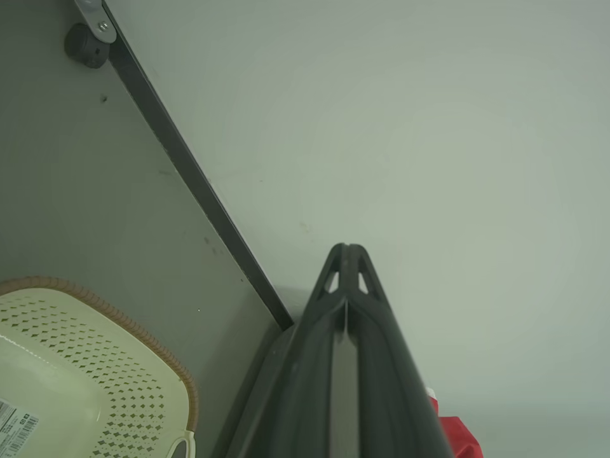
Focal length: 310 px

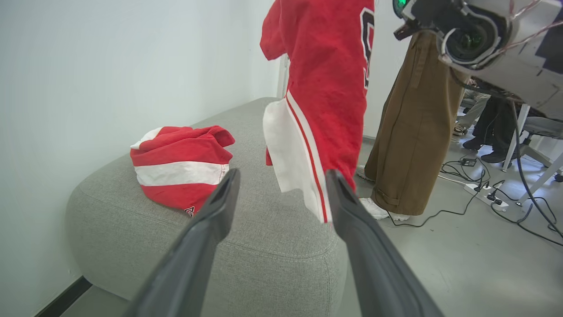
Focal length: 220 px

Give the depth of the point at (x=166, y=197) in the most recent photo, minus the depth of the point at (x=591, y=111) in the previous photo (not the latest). -6.4 cm
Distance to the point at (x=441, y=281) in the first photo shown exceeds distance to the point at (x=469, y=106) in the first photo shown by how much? roughly 19.6 cm
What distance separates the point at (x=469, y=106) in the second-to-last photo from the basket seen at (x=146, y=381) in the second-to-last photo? roughly 63.2 cm
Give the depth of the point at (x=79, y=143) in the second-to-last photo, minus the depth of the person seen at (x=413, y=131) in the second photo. -17.8 cm
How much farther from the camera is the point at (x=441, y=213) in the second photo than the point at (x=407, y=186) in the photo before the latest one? 50.7 cm
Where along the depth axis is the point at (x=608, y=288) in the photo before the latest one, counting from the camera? roughly 54.2 cm
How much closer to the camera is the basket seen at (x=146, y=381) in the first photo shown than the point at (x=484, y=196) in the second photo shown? 79.7 cm
